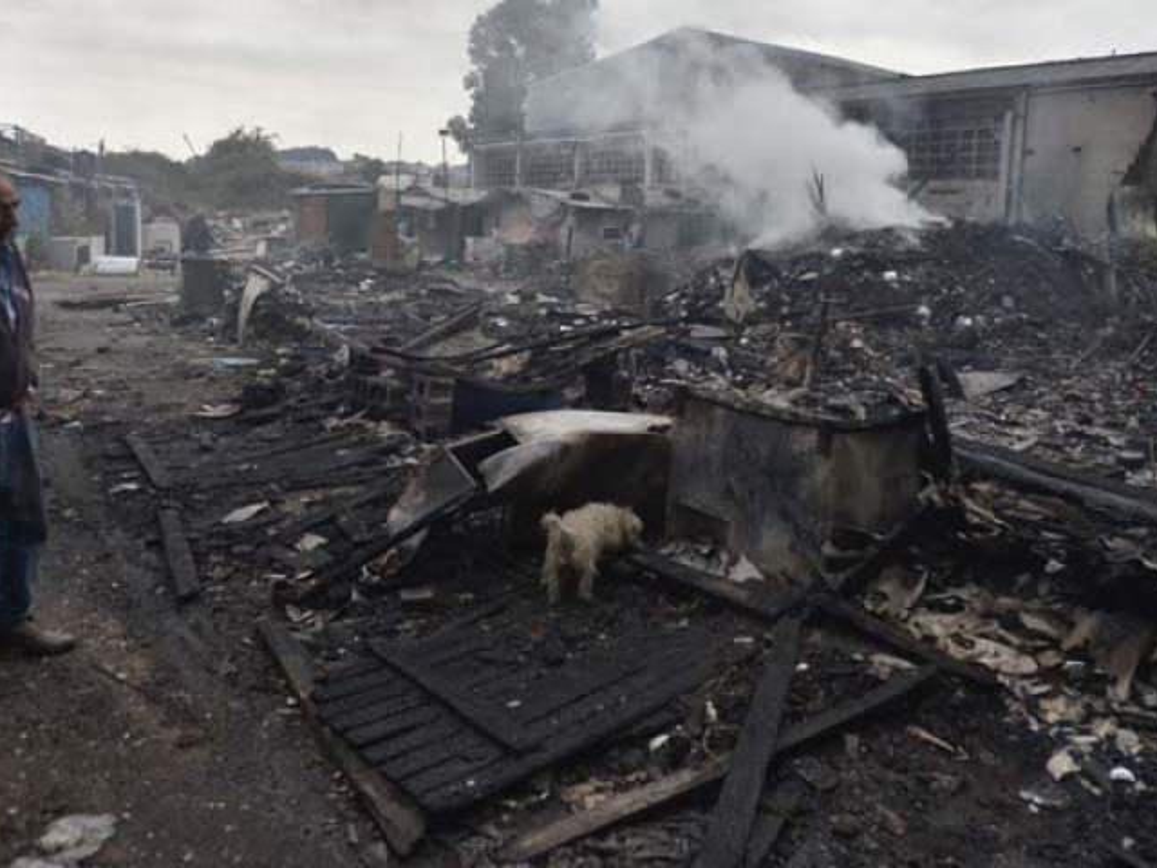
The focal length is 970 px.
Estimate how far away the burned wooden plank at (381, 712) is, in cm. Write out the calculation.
Edge pixels: (329, 721), (423, 700)
Physical span ≈ 34.8 cm
Span in the image = √((423 - 329)² + (721 - 700)²) = 96 px
Depth = focal length × physical span / span in the image = 970 × 34.8 / 96 = 351.6 cm
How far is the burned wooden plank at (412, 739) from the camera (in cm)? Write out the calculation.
Edge pixels: (359, 741), (470, 730)
Physical span ≈ 38.2 cm
Span in the image = √((470 - 359)² + (741 - 730)²) = 112 px
Depth = focal length × physical span / span in the image = 970 × 38.2 / 112 = 330.8 cm
